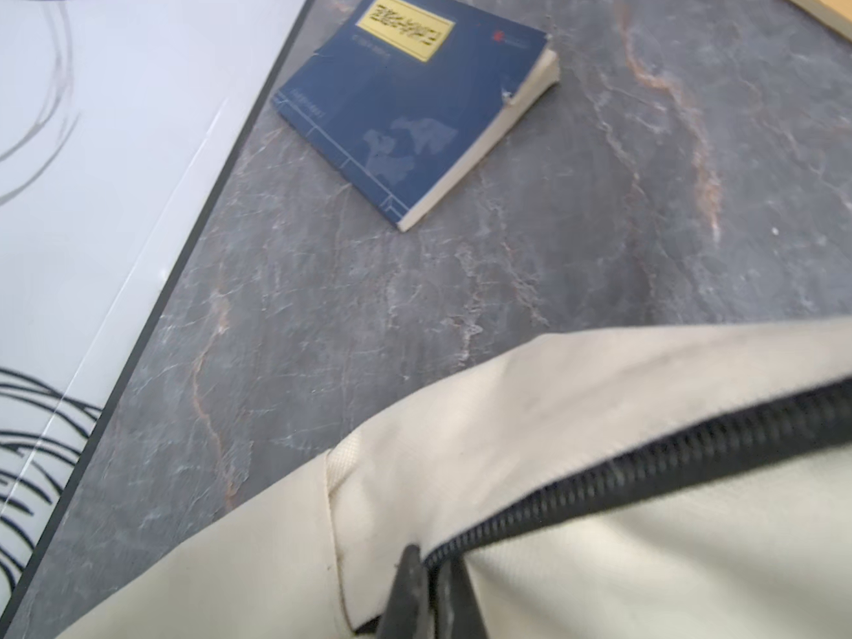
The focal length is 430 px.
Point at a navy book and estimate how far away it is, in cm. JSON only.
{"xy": [426, 76], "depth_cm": 28.7}
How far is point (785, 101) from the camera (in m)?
0.21
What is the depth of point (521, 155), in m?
0.25
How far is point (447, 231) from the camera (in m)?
0.25
